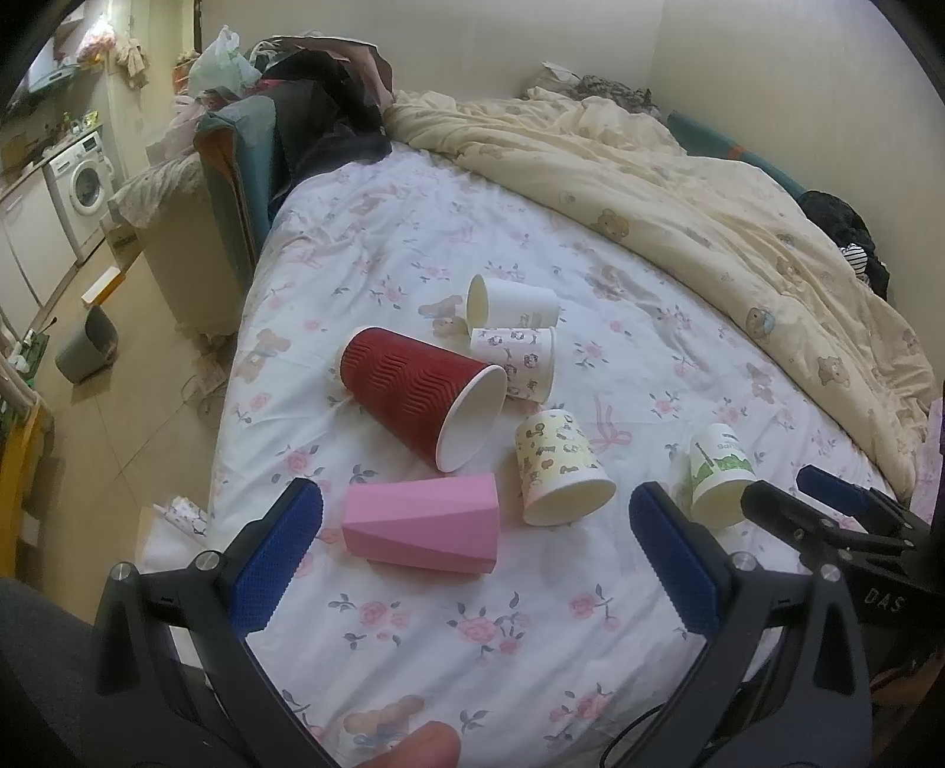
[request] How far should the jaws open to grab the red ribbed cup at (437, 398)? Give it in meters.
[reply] 0.075 m
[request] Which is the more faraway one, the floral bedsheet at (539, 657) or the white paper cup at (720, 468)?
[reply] The white paper cup
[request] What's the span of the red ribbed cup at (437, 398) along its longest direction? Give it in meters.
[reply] 0.131 m
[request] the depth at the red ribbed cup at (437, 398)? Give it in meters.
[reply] 0.235 m
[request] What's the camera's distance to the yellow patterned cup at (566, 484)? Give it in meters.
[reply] 0.222 m
